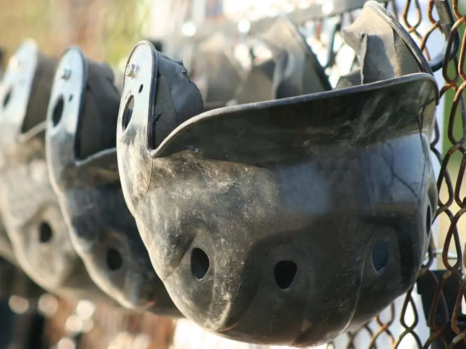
In this image, the depth of the black baseball helmet seen at (286, 189) is roughly 777 mm.
From where the picture was taken, pixel (192, 187) is about 809 mm away.
Looking at pixel (406, 198) and the worn baseball helmet seen at (97, 183), the one further back is the worn baseball helmet seen at (97, 183).
In the comparison between pixel (236, 283) and the black padded liner seen at (97, 112), the closer to the camera is pixel (236, 283).
Pixel (103, 222) sits 986 mm from the camera.
The black baseball helmet seen at (286, 189) and the worn baseball helmet seen at (97, 183) are 253 mm apart.
